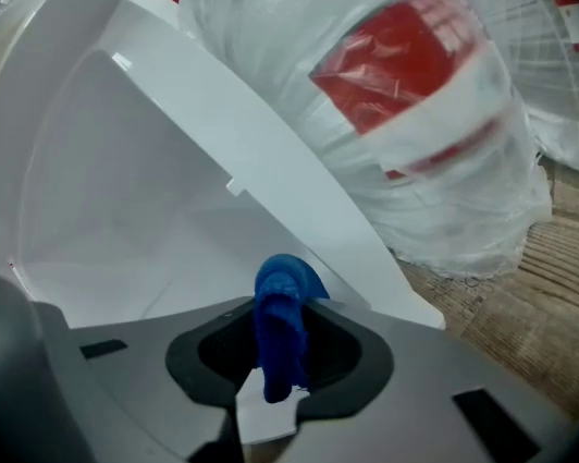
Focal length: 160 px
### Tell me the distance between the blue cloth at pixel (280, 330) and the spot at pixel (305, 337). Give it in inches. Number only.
0.6

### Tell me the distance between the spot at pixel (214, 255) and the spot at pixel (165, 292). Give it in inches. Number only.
4.7

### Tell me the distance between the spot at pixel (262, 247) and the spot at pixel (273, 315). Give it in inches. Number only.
6.5

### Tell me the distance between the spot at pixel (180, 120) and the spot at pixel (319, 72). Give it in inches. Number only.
3.5

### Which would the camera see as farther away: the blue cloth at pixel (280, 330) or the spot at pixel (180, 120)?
blue cloth at pixel (280, 330)

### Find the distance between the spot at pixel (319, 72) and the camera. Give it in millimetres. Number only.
76

